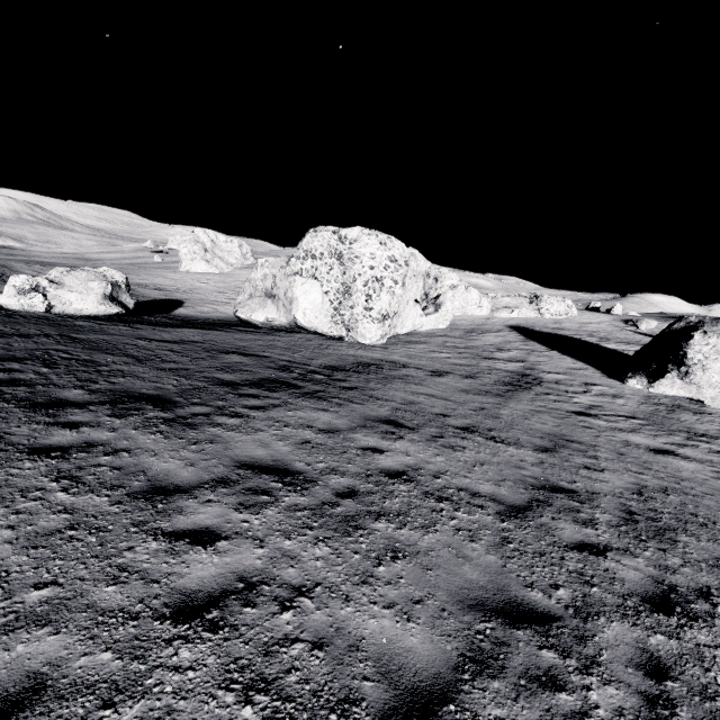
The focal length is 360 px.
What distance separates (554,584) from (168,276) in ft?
201

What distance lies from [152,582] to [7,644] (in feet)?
3.53

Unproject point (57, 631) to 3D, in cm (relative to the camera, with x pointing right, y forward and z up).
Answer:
(-260, 310, -234)

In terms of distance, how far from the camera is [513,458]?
8.87 metres

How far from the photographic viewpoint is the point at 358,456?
746 cm

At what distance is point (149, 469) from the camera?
5.69 metres

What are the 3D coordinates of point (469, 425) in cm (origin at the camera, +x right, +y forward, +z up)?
(327, 1073, -196)

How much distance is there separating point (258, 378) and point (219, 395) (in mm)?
2337

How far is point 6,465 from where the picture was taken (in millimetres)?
5176

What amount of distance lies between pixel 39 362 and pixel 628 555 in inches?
551

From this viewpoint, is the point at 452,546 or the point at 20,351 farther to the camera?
the point at 20,351

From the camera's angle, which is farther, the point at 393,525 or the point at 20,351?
the point at 20,351

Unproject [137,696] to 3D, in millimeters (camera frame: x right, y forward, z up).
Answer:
(-1692, 2742, -2567)

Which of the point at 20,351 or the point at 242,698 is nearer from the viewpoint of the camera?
the point at 242,698

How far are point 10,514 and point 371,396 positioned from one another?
9.00 m

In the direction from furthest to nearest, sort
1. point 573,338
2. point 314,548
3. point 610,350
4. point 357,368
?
point 573,338 > point 610,350 > point 357,368 > point 314,548

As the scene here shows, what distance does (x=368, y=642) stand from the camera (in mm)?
3506

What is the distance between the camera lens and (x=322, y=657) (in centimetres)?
329

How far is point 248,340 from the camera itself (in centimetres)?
1945

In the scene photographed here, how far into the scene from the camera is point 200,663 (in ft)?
10.0

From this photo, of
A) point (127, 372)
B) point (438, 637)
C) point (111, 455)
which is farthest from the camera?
point (127, 372)

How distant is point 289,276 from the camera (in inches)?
944

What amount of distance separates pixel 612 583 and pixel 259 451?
593 centimetres
